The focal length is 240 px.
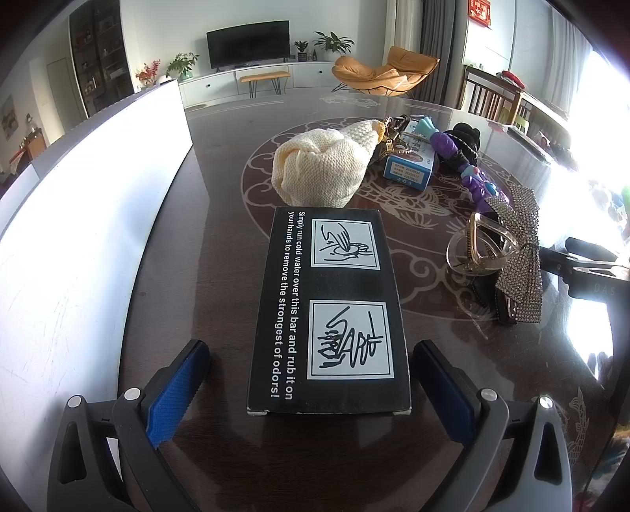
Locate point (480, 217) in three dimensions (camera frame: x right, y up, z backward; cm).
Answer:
(10.5, 3.3, -11.8)

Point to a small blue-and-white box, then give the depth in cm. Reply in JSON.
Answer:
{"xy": [409, 166], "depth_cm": 18.9}

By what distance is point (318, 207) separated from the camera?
0.512ft

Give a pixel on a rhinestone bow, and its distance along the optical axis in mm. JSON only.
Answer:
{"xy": [518, 256], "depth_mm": 102}

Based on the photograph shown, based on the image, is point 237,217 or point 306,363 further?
point 237,217

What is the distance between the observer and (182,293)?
0.142 m

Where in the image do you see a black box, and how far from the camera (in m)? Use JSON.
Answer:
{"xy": [328, 310], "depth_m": 0.103}

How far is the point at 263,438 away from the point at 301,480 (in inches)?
1.12

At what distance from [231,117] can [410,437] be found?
1.553 ft

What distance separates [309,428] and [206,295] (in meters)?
0.097

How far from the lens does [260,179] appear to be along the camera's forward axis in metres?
0.214

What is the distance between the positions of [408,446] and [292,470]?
0.057 metres

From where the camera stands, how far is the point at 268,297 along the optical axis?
0.353ft

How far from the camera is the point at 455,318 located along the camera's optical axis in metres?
0.128

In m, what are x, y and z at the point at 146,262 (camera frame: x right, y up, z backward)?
(-0.127, 0.008, -0.158)

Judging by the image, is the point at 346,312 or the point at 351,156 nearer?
the point at 346,312

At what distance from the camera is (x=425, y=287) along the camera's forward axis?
0.463 feet

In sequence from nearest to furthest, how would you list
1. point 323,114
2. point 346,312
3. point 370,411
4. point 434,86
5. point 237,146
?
1. point 370,411
2. point 346,312
3. point 237,146
4. point 323,114
5. point 434,86

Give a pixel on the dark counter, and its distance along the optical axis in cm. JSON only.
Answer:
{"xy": [220, 243], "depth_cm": 16.6}

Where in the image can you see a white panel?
(78,221)

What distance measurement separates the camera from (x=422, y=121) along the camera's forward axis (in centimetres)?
19.7

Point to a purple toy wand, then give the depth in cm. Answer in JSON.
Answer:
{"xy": [473, 180], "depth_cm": 17.8}

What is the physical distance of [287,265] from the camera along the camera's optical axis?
11.8 cm
